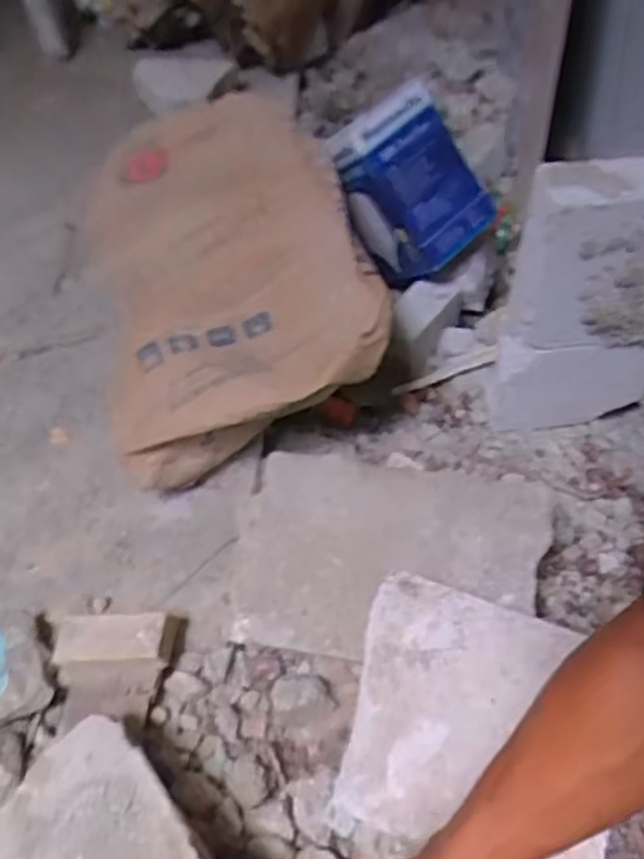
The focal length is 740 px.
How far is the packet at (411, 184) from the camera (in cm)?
107.1
